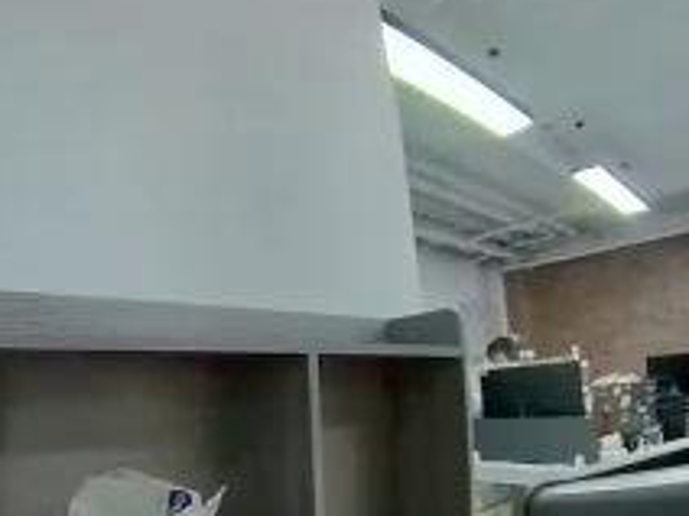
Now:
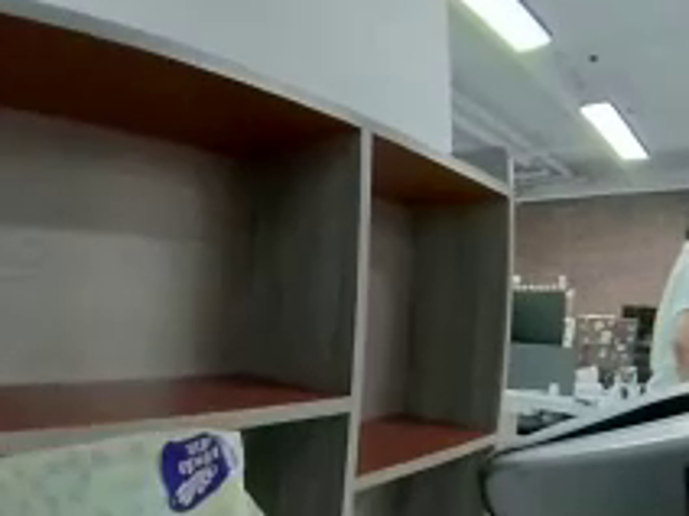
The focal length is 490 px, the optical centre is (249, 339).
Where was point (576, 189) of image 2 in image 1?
[584, 248]
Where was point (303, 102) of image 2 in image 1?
[258, 348]
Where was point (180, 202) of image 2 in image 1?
[177, 412]
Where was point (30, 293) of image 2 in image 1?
[63, 502]
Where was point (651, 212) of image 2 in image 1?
[661, 258]
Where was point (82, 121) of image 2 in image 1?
[91, 362]
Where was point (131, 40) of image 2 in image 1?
[116, 346]
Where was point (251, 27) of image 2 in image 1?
[223, 244]
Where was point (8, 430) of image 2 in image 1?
out of view
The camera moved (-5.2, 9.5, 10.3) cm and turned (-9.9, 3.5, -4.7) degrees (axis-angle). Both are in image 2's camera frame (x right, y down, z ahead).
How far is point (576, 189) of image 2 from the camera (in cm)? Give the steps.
Match in image 1: (584, 248)
Lens distortion: too large to triangulate
Depth ≈ 431.4 cm
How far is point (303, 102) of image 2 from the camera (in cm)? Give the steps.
Match in image 1: (258, 348)
Lens distortion: too large to triangulate
Depth ≈ 30.4 cm
